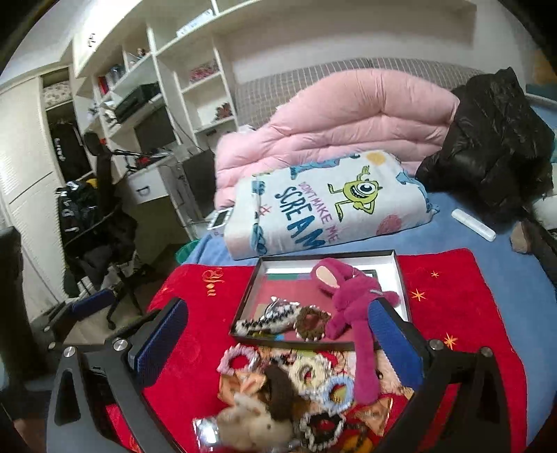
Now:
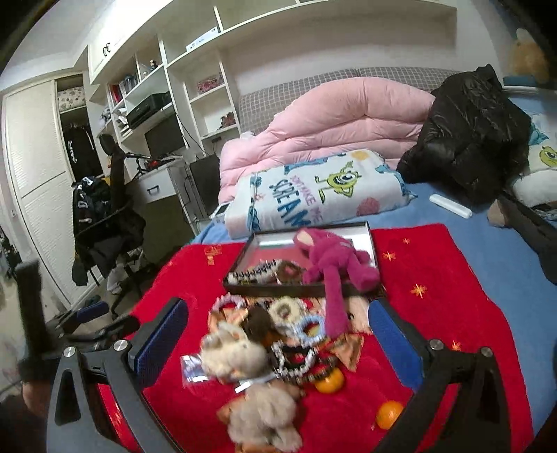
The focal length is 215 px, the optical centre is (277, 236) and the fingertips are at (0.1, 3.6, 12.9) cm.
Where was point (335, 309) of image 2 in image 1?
[366, 374]
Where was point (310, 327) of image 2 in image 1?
[336, 389]
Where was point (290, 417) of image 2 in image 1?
out of view
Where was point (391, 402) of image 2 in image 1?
out of view
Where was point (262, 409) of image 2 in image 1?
out of view
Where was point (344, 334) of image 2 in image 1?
[376, 404]
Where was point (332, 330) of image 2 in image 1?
[362, 398]
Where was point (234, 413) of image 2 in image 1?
out of view
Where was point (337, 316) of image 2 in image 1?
[369, 383]
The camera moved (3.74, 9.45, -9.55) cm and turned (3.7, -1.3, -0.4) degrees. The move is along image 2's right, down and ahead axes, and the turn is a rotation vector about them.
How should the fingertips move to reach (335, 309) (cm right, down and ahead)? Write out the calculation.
Match in image 1: (366, 374)
Lens distortion: too large to triangulate
Estimated depth ≈ 30.9 cm
Right of the camera ≈ 8.8 cm
Down from the camera ≈ 11.2 cm
Offset = (right, down, depth) - fingertips = (8.8, 11.2, 30.9) - (0.1, 3.6, 12.9) = (8.7, 7.6, 18.0) cm
Between the fingers? no
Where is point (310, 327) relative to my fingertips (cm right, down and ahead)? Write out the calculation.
Match in image 1: (336, 389)
Lens distortion: too large to triangulate
Estimated depth ≈ 33.4 cm
Right of the camera ≈ 5.4 cm
Down from the camera ≈ 15.2 cm
Offset = (right, down, depth) - fingertips = (5.4, 15.2, 33.4) - (0.1, 3.6, 12.9) = (5.3, 11.6, 20.5) cm
Between the fingers? no
